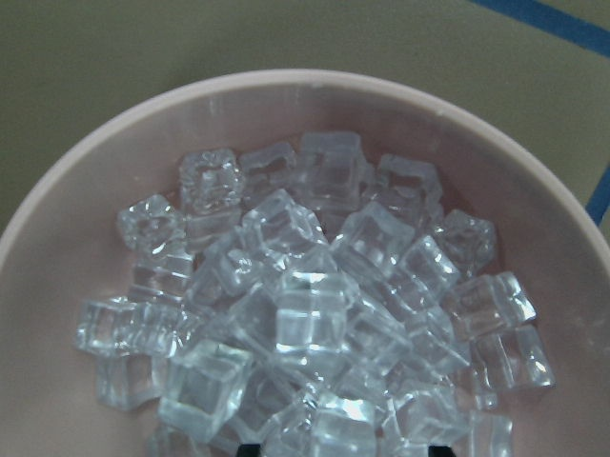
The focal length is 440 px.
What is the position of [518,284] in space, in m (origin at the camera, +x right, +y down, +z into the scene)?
(0.079, 0.021, 0.164)

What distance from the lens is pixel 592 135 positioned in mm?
201

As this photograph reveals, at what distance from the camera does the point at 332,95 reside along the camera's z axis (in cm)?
11.9

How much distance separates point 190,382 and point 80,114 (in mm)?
147

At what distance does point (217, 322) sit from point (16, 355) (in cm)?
6.7

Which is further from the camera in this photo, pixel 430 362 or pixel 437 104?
pixel 430 362

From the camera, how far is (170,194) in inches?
6.79

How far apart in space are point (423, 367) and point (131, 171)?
5.06 inches

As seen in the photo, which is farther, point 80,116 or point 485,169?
point 80,116

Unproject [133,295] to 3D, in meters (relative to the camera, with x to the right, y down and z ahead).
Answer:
(-0.069, 0.028, 0.178)

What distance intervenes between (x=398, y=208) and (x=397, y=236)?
0.41 inches

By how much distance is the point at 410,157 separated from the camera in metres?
0.16

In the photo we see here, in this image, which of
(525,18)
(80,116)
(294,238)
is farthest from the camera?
(80,116)

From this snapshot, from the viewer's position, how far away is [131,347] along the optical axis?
0.17 meters

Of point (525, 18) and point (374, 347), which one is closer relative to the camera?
point (374, 347)

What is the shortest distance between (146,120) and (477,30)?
0.503 ft

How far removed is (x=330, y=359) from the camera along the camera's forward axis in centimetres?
14.3

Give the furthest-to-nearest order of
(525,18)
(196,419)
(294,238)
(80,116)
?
(80,116) → (525,18) → (294,238) → (196,419)

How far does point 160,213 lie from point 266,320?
5.8 cm

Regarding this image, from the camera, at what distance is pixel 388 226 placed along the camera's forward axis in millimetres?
158

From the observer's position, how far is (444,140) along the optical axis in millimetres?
128

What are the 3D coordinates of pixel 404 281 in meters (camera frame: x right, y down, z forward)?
(0.036, 0.020, 0.162)

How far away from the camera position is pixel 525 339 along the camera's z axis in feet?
0.54
